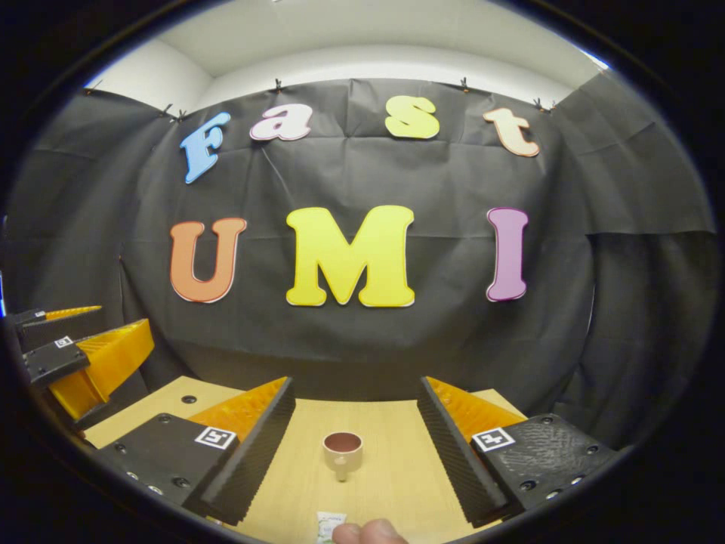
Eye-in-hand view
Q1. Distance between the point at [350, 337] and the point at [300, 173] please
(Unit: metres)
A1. 0.620 metres

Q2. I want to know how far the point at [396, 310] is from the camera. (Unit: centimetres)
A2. Depth: 67.1 centimetres.

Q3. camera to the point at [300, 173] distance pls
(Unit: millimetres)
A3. Roughly 738 millimetres from the viewpoint.

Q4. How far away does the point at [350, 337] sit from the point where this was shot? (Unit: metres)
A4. 0.663 metres, roughly.

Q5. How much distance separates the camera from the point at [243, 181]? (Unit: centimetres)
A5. About 75.6 centimetres.

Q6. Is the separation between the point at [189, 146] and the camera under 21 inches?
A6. Nope

